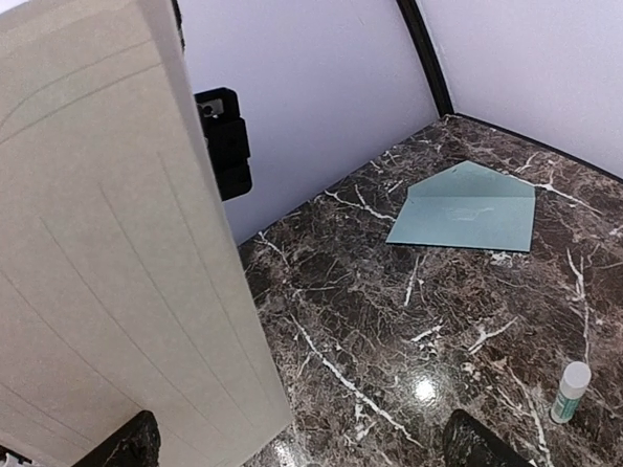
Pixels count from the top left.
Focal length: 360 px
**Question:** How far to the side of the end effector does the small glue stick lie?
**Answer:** right by 8.2 inches

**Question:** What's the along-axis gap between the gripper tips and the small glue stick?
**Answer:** 3.3 inches

